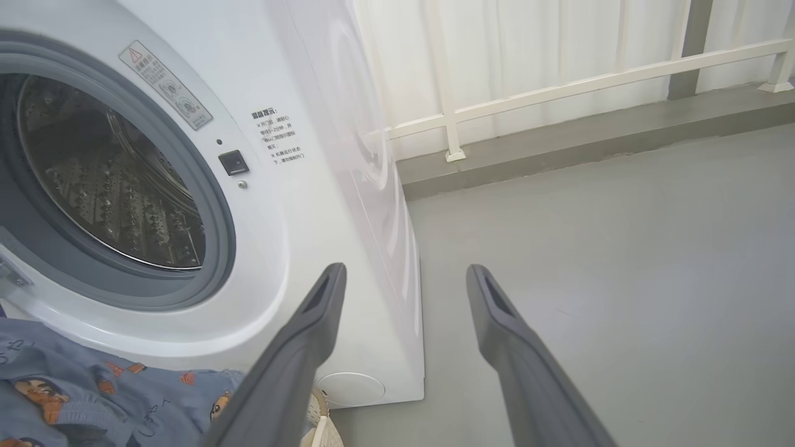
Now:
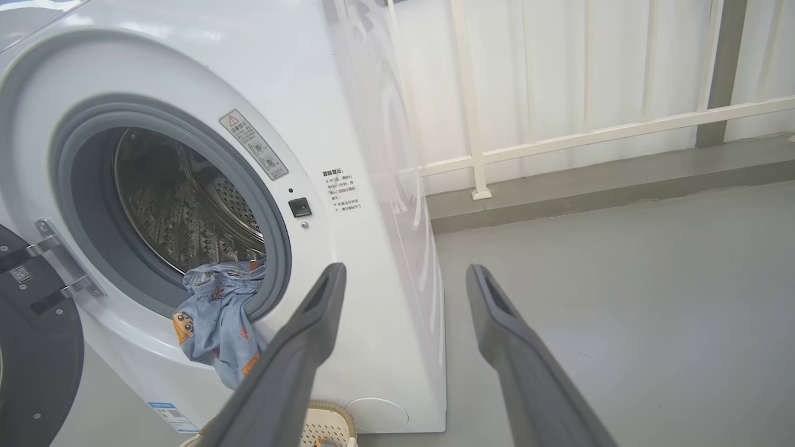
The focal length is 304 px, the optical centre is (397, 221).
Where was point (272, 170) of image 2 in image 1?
[193, 117]
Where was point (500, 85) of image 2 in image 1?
[470, 35]
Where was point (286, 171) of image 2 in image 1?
[209, 117]
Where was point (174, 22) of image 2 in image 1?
out of view
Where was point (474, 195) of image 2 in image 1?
[448, 157]
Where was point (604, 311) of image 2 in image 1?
[581, 266]
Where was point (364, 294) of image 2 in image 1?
[321, 261]
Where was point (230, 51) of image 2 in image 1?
out of view
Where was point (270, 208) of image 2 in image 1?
[199, 167]
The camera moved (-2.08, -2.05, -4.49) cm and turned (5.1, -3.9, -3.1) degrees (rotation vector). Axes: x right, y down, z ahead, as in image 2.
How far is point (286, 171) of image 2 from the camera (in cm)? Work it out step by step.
In image 1: (209, 117)
Lens distortion: small
Without the rotation = (209, 117) rotated by (-5.1, 3.9, 3.1) degrees = (246, 141)
Disparity in x = 246 - 286 = -40 px
Pixels from centre = 246 - 397 = -151 px
Depth = (focal length * move right - pixels from centre * move ahead) / disparity = (304 * (-2.08) - (-151) * (-4.49)) / (-40) = (-632.32 - 677.99) / (-40) = -1310.31 / (-40) = 32.8 cm
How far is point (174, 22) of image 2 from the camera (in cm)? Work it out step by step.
In image 1: out of view, so can't triangulate
Estimated depth ≈ 25.1 cm
